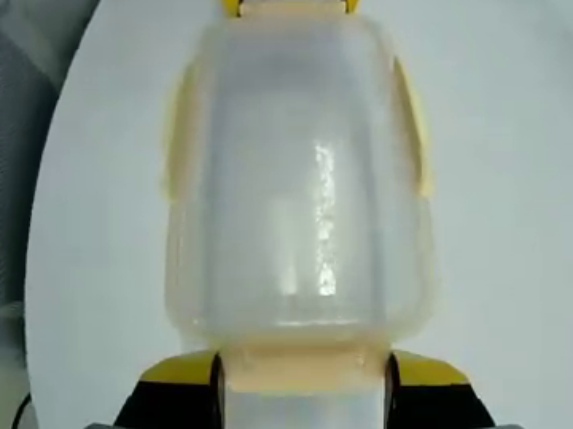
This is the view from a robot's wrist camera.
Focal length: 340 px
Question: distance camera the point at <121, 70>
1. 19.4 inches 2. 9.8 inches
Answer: 2. 9.8 inches

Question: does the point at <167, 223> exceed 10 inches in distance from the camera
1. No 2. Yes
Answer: 1. No

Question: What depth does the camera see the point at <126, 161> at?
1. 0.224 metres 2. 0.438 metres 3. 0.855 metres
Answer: 1. 0.224 metres

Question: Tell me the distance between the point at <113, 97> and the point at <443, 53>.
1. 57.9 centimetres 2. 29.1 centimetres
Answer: 2. 29.1 centimetres

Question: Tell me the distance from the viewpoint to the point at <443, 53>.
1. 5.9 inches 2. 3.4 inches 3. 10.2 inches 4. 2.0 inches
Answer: 3. 10.2 inches

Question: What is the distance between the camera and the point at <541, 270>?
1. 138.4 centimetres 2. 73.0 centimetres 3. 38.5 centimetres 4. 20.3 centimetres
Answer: 4. 20.3 centimetres

